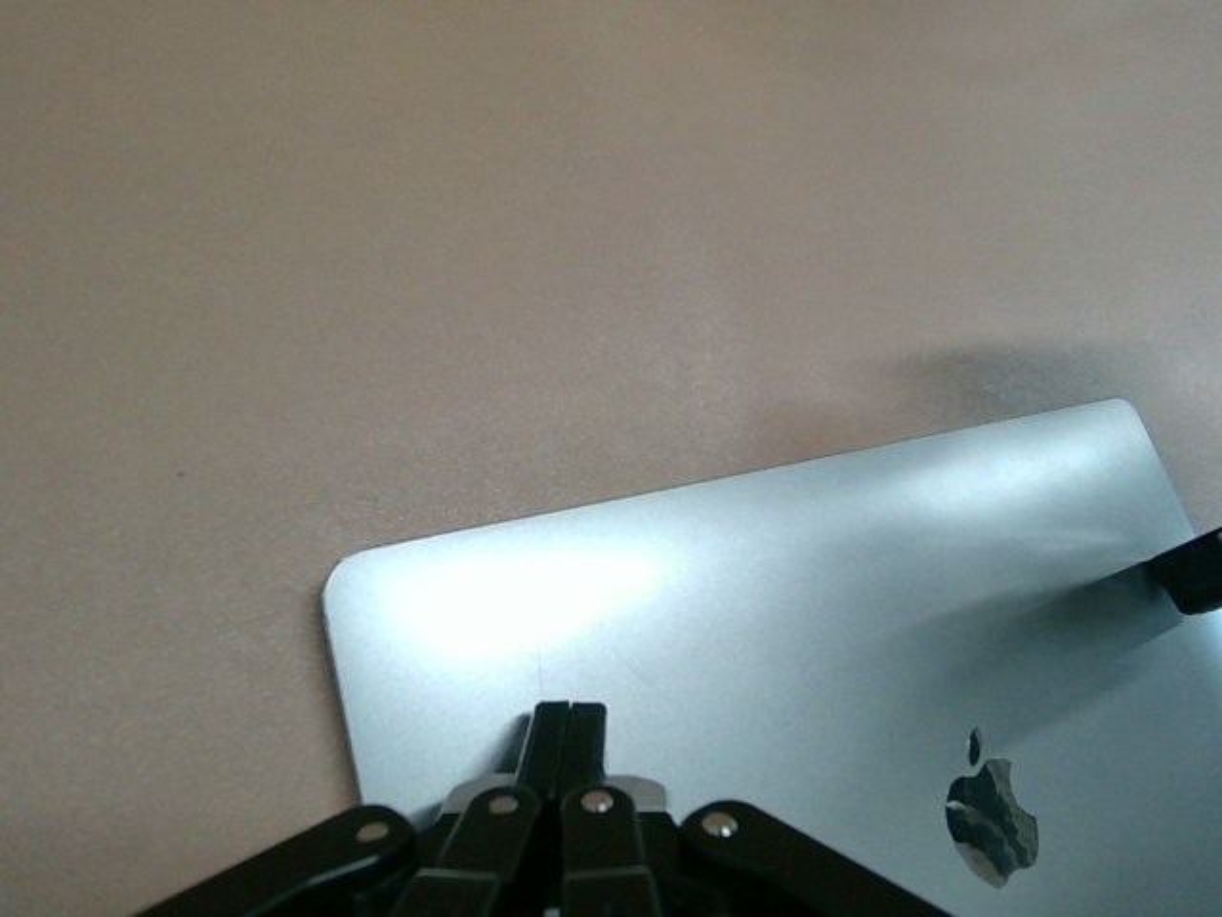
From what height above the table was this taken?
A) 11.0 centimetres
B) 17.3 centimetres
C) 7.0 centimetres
B
